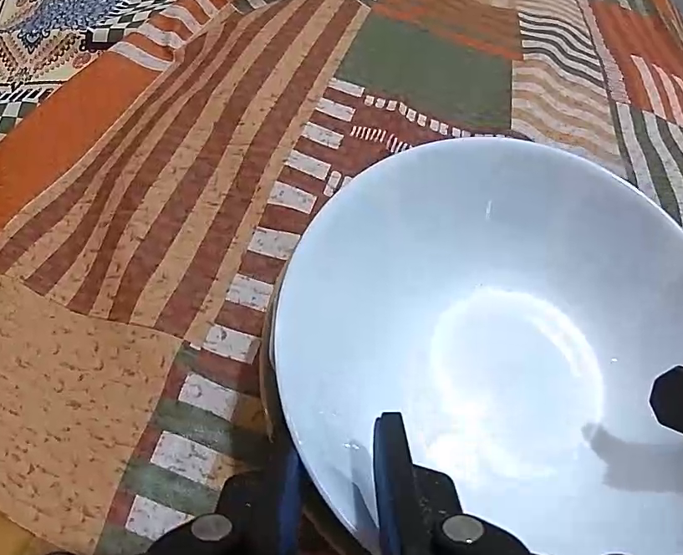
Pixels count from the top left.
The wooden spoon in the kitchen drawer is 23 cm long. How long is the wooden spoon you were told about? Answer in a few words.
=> 23 cm
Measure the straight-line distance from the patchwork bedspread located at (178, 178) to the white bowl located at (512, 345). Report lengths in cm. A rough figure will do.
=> I get 16 cm.
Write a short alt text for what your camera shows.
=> White bowl on patchwork cloth
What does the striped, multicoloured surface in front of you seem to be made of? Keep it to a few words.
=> Printed or woven fabric
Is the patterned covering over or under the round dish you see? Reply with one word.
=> Under
